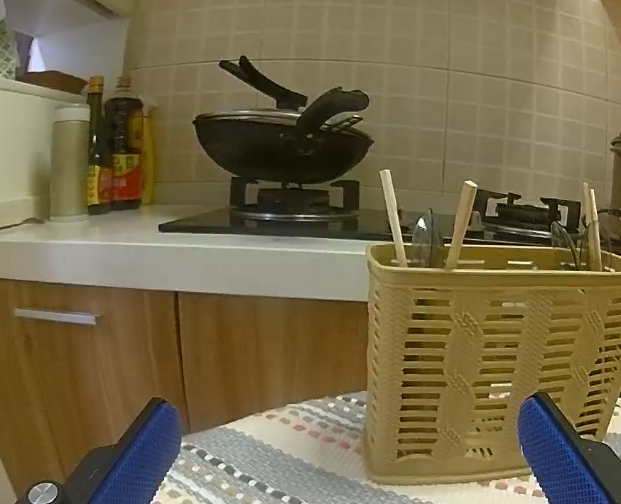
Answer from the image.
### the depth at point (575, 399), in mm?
about 240 mm

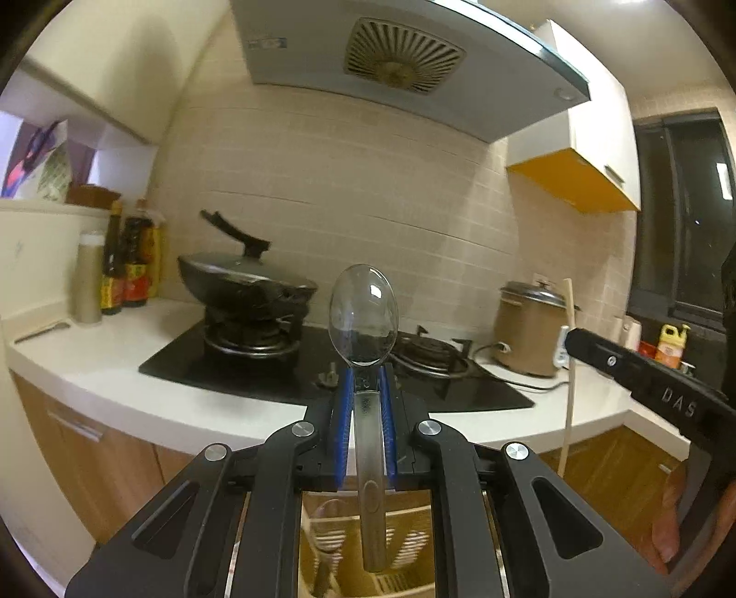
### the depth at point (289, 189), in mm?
about 808 mm

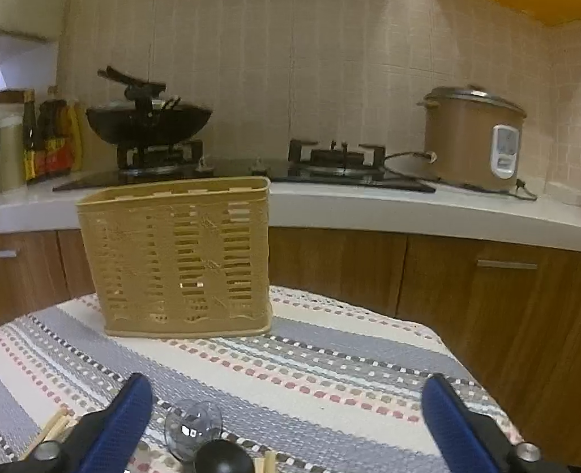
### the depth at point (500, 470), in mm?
about 54 mm

